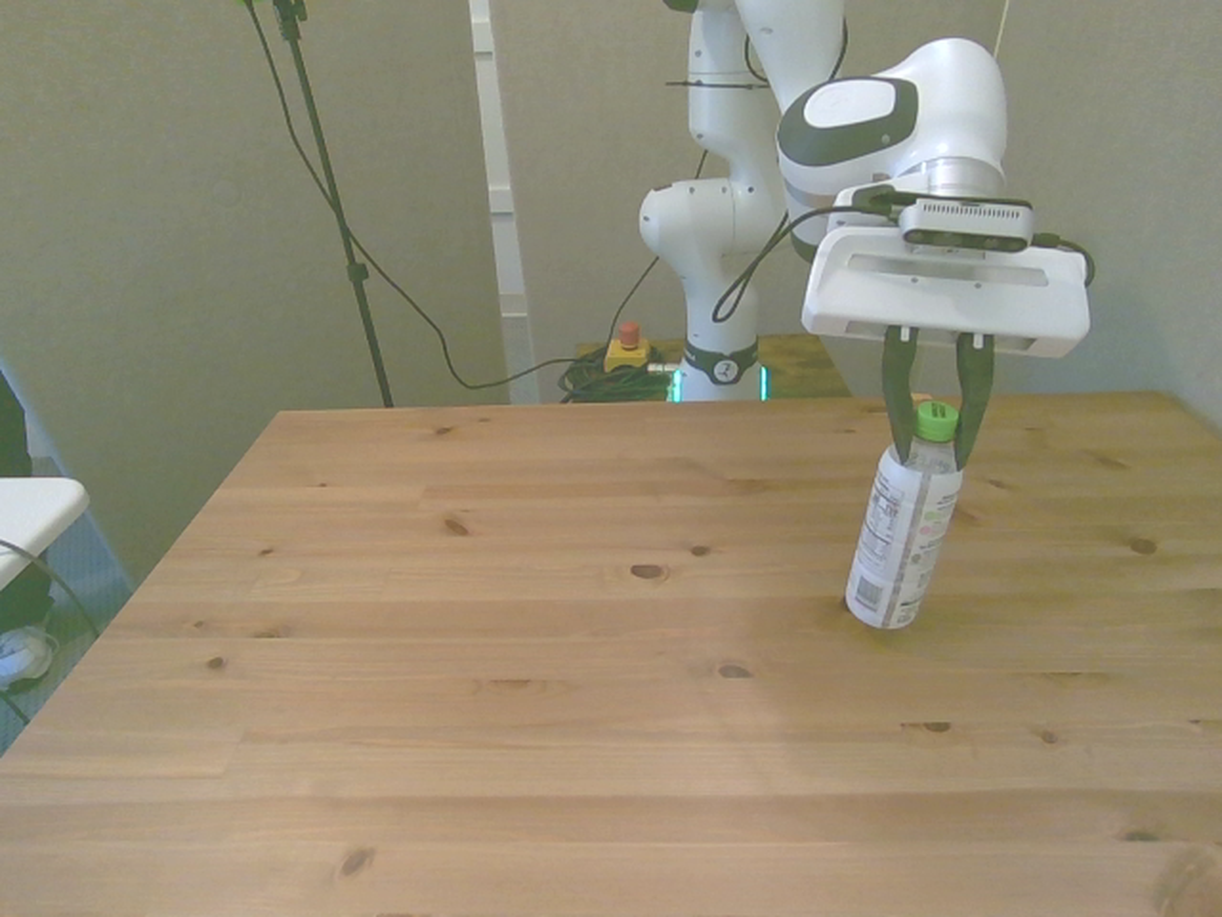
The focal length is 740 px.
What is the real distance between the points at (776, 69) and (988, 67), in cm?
22.5
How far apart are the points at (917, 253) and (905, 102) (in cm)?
11.9
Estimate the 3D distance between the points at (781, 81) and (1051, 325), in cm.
38.2
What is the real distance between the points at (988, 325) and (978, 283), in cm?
3.4
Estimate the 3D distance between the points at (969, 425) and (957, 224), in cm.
15.0
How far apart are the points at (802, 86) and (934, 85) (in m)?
0.191
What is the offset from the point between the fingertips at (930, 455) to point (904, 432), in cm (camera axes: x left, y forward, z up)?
2.0, -0.4, 1.6
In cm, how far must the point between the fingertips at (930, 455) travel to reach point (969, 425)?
3.2
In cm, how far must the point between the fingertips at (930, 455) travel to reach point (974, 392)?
5.4
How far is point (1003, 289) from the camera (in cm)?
53.5
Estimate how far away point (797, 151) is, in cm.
59.5
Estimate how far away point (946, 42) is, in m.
0.589
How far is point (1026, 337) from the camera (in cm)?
54.5
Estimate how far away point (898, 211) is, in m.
0.547
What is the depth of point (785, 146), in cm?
60.3
